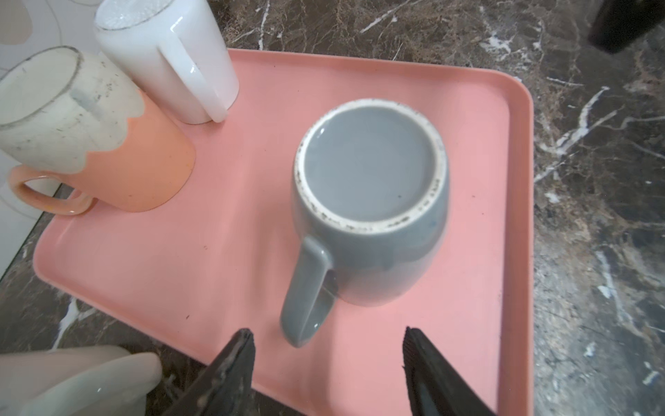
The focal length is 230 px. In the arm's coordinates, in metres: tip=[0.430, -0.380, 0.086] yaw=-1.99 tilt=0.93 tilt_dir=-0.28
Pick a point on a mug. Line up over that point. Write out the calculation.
Mug: pixel (370, 165)
Spot straight below the gripper: (346, 336)
Offset right in the picture ≈ 0.023 m
Offset up in the picture ≈ 0.054 m
Picture right, in the arm's axes = (cos(yaw), sin(yaw)) = (cos(-1.99), sin(-1.99)) = (-0.407, -0.913)
Picture up, in the arm's axes = (-sin(yaw), cos(yaw)) = (0.913, -0.407)
Move = offset right · picture right + offset up · picture up = 0.023 · (-0.407, -0.913) + 0.054 · (0.913, -0.407) = (0.040, -0.043) m
Goal = tip + move = (0.430, -0.380) + (0.040, -0.043) = (0.470, -0.423) m
Distance to move = √(0.040² + (-0.043)²) = 0.059 m
Already lined up (within 0.02 m)? 0.059 ≥ 0.02, so no
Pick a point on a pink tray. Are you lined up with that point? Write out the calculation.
Pink tray: pixel (185, 267)
Spot straight below the gripper: (346, 336)
Offset right in the picture ≈ -0.127 m
Offset up in the picture ≈ 0.047 m
Picture right, in the arm's axes = (cos(yaw), sin(yaw)) = (cos(-1.99), sin(-1.99)) = (-0.407, -0.913)
Picture up, in the arm's axes = (-sin(yaw), cos(yaw)) = (0.913, -0.407)
Move = offset right · picture right + offset up · picture up = -0.127 · (-0.407, -0.913) + 0.047 · (0.913, -0.407) = (0.095, 0.097) m
Goal = tip + move = (0.430, -0.380) + (0.095, 0.097) = (0.525, -0.283) m
Distance to move = √(0.095² + 0.097²) = 0.136 m
Lined up (within 0.02 m)? 0.136 ≥ 0.02, so no
